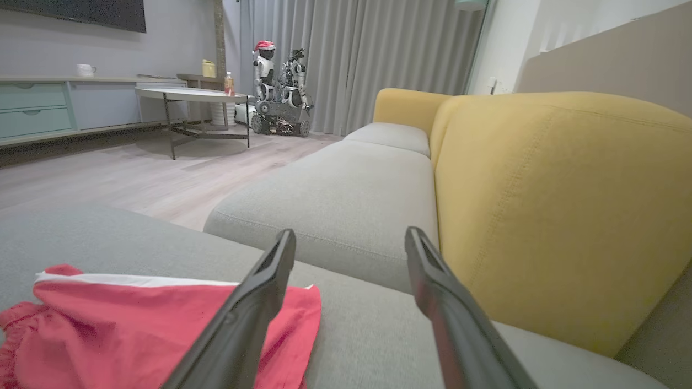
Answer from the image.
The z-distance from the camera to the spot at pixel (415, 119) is 267 cm.
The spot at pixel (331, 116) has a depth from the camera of 380 cm.
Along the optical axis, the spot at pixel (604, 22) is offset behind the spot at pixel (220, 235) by 60 cm.
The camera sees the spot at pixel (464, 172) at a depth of 66 cm.
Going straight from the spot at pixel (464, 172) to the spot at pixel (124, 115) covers 257 cm.
